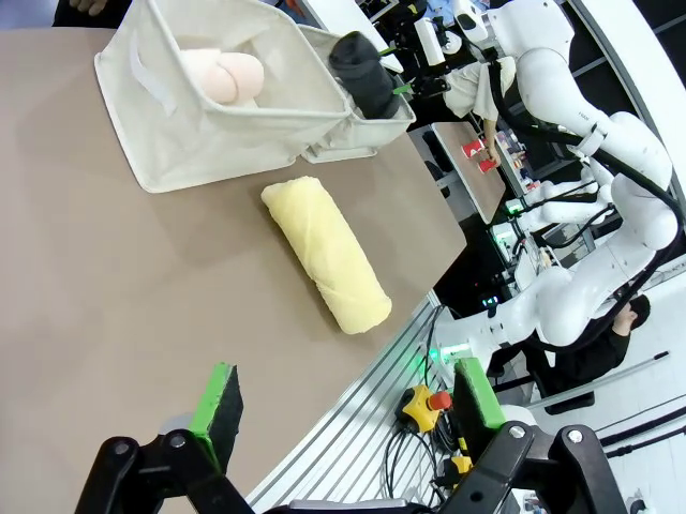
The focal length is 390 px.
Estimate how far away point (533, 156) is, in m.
3.725
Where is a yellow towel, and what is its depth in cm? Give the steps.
Position in the image: (319, 236)
Edges: (286, 182), (374, 324)
Size in pixels = √((374 − 286)² + (324 − 182)²) = 167 px
True size ≈ 21.1 cm
Distance = focal length × true size / size in pixels = 390 × 21.1 / 167 = 49.3 cm
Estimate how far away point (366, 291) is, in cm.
49.1
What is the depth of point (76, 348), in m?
0.264
